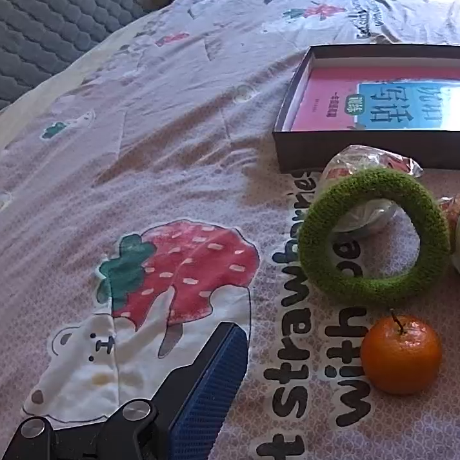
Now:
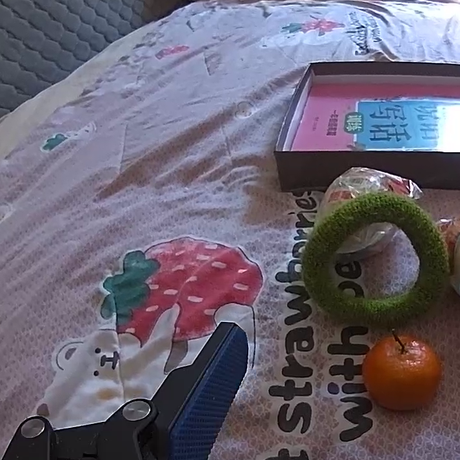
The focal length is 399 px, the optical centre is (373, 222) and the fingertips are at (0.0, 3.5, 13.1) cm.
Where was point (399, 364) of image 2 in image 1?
[398, 345]
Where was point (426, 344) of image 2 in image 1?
[427, 325]
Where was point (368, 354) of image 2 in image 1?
[367, 336]
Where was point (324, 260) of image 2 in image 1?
[321, 238]
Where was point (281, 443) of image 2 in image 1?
[276, 428]
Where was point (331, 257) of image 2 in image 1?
[328, 235]
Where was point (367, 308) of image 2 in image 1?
[366, 288]
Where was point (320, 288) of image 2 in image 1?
[317, 267]
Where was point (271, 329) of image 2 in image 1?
[268, 310]
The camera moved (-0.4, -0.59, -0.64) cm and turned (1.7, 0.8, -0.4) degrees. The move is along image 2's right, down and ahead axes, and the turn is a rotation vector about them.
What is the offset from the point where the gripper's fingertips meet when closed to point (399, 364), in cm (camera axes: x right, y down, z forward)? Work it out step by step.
In image 1: (398, 345)
Lens distortion: small
With the camera's turn undone = (398, 345) rotated by (-1.7, -0.8, 0.4) degrees = (392, 358)
Disparity in x = 392 - 399 = -7 px, too small to triangulate
Depth: about 17.7 cm
Right of the camera: about 1.2 cm
Down from the camera: about 6.6 cm
From the fingertips = (right, down, depth) - fingertips = (1.2, 6.6, 17.7) - (0.0, 3.5, 13.1) = (1.2, 3.1, 4.6) cm
Would closing now pinch that exact spot? no
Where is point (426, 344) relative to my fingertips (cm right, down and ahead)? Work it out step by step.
In image 1: (427, 325)
Lens distortion: small
With the camera's turn undone = (427, 325) rotated by (-1.7, -0.8, 0.4) degrees = (421, 338)
Disparity in y = 338 - 344 = -6 px, too small to triangulate
Depth: about 19.3 cm
Right of the camera: about 2.7 cm
Down from the camera: about 6.1 cm
From the fingertips = (right, down, depth) - fingertips = (2.7, 6.1, 19.3) - (0.0, 3.5, 13.1) = (2.7, 2.6, 6.2) cm
Would closing now pinch that exact spot? no
